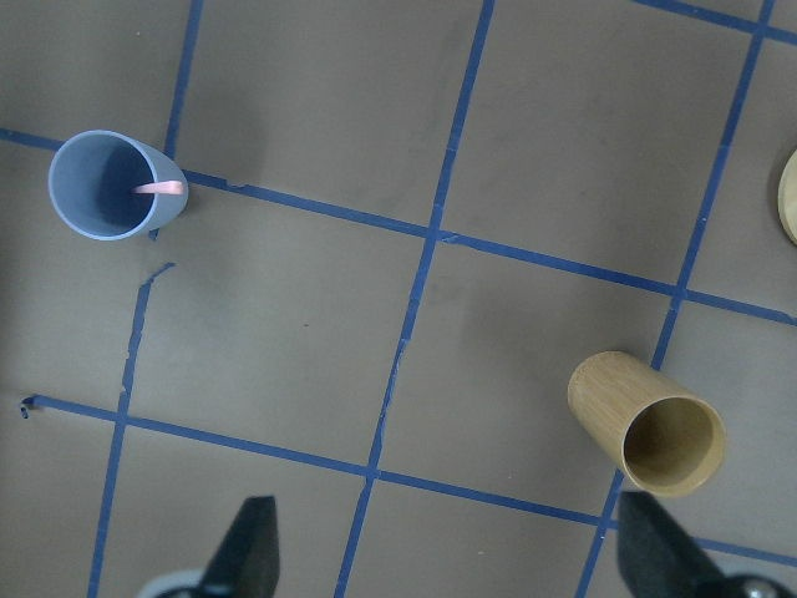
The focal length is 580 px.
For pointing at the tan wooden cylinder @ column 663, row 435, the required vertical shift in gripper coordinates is down.
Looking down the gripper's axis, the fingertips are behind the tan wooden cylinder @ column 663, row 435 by 31 cm.
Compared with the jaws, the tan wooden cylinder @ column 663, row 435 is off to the right.
